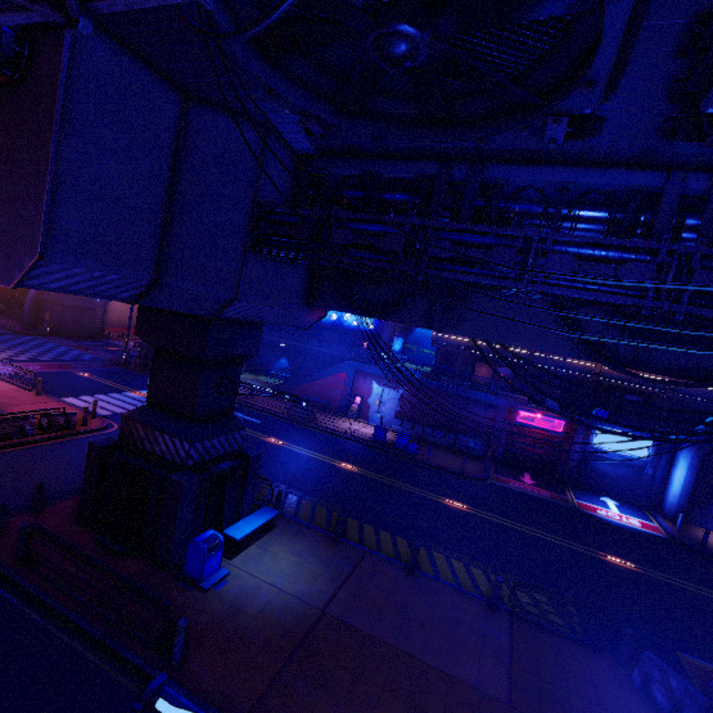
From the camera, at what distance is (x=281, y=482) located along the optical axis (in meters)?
19.7

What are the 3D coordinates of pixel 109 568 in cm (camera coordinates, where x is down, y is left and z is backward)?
(501, 584, -943)

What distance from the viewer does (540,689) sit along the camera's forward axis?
10.4m

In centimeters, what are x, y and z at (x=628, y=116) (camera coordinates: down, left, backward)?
(-432, -488, -765)

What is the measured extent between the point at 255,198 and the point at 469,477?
21783mm

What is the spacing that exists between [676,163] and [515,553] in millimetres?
15305

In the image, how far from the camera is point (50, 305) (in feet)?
151

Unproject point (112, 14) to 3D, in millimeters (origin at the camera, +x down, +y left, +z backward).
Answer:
(-6257, 4489, -7469)

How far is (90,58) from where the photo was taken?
25.9 feet

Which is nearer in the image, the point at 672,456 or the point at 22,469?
the point at 22,469

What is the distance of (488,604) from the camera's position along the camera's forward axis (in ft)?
44.1

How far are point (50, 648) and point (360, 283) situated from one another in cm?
1251

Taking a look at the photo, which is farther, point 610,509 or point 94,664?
point 610,509

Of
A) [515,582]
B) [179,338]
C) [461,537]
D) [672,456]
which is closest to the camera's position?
[179,338]

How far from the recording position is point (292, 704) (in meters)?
8.48

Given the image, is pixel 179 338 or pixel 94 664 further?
pixel 179 338

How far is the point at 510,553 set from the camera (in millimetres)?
17684

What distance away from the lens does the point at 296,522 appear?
1593 centimetres

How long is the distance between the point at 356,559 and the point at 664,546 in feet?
59.9

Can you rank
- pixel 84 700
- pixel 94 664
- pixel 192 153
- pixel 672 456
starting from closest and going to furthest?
pixel 84 700 → pixel 94 664 → pixel 192 153 → pixel 672 456

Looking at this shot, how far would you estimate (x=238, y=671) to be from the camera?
29.4 ft

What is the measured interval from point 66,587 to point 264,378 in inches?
1368

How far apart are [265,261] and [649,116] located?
30.4 feet
